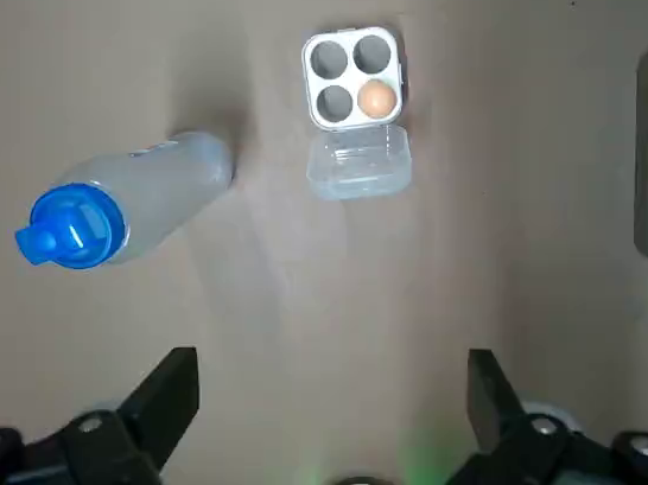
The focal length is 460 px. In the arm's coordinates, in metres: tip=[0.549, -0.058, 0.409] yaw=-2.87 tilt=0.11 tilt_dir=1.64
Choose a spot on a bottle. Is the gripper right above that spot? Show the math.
Bottle: pixel (114, 205)
Spot straight below the gripper: (363, 189)
Error right in the image ≈ -0.176 m
Error up in the image ≈ 0.010 m (measured parallel to the ground, though from here the point appears below the landing spot)
Image right, in the arm's axes = (cos(yaw), sin(yaw)) = (cos(-2.87), sin(-2.87)) = (-0.963, -0.268)
Image up, in the arm's axes = (-sin(yaw), cos(yaw)) = (0.268, -0.963)
Move = error right * image right + error up * image up = -0.176 * (-0.963, -0.268) + 0.010 * (0.268, -0.963) = (0.172, 0.038) m
New position = tip + move = (0.549, -0.058) + (0.172, 0.038) = (0.721, -0.020) m
Length of the move = sqrt(0.172^2 + 0.038^2) = 0.176 m
Lined up (within 0.02 m)? 0.176 >= 0.02, so no
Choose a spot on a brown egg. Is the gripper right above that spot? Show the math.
Brown egg: pixel (378, 99)
Spot straight below the gripper: (363, 189)
Error right in the image ≈ 0.013 m
Error up in the image ≈ 0.081 m
Image right, in the arm's axes = (cos(yaw), sin(yaw)) = (cos(-2.87), sin(-2.87)) = (-0.963, -0.268)
Image up, in the arm's axes = (-sin(yaw), cos(yaw)) = (0.268, -0.963)
Move = error right * image right + error up * image up = 0.013 * (-0.963, -0.268) + 0.081 * (0.268, -0.963) = (0.009, -0.081) m
New position = tip + move = (0.549, -0.058) + (0.009, -0.081) = (0.558, -0.139) m
Length of the move = sqrt(0.009^2 + (-0.081)^2) = 0.081 m
Lined up (within 0.02 m)? 0.081 >= 0.02, so no
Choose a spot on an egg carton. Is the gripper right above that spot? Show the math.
Egg carton: pixel (341, 58)
Spot straight below the gripper: (363, 189)
Error right in the image ≈ -0.027 m
Error up in the image ≈ 0.125 m
Image right, in the arm's axes = (cos(yaw), sin(yaw)) = (cos(-2.87), sin(-2.87)) = (-0.963, -0.268)
Image up, in the arm's axes = (-sin(yaw), cos(yaw)) = (0.268, -0.963)
Move = error right * image right + error up * image up = -0.027 * (-0.963, -0.268) + 0.125 * (0.268, -0.963) = (0.060, -0.113) m
New position = tip + move = (0.549, -0.058) + (0.060, -0.113) = (0.609, -0.171) m
Length of the move = sqrt(0.060^2 + (-0.113)^2) = 0.128 m
Lined up (within 0.02 m)? 0.128 >= 0.02, so no
